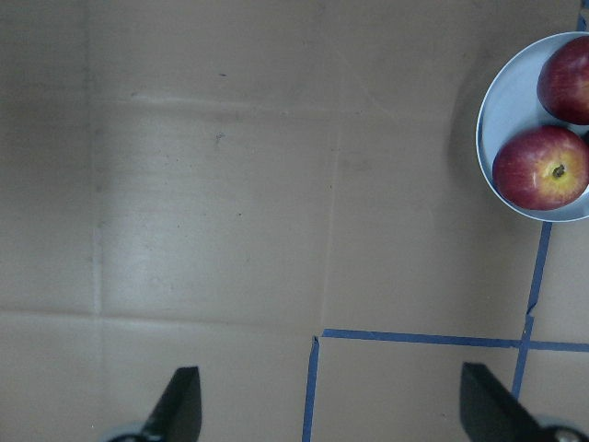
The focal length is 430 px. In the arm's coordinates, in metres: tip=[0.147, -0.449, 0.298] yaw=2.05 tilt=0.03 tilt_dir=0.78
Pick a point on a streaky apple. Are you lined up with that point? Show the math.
Streaky apple: at (540, 168)
Going straight down, the gripper lands at: (307, 240)
Offset right in the picture ≈ 0.206 m
Offset up in the picture ≈ 0.072 m
Picture right, in the arm's axes = (cos(yaw), sin(yaw)) = (cos(2.05), sin(2.05)) = (-0.461, 0.887)
Picture up, in the arm's axes = (-sin(yaw), cos(yaw)) = (-0.887, -0.461)
Move = offset right · picture right + offset up · picture up = 0.206 · (-0.461, 0.887) + 0.072 · (-0.887, -0.461) = (-0.159, 0.150) m
Target = tip + move = (0.147, -0.449) + (-0.159, 0.150) = (-0.012, -0.299) m
Distance to move = √((-0.159)² + 0.150²) = 0.219 m
Lined up (within 0.02 m)? 0.219 ≥ 0.02, so no
